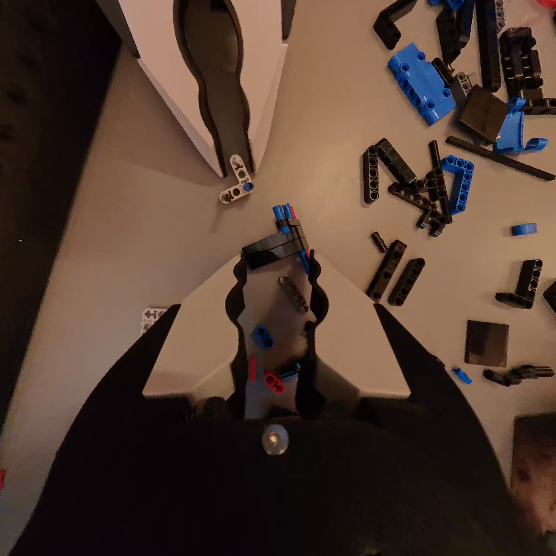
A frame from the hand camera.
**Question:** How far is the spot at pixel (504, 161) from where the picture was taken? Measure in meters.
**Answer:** 0.181

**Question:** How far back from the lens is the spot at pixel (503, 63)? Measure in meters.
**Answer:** 0.186

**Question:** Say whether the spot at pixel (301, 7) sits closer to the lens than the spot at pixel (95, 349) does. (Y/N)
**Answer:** N

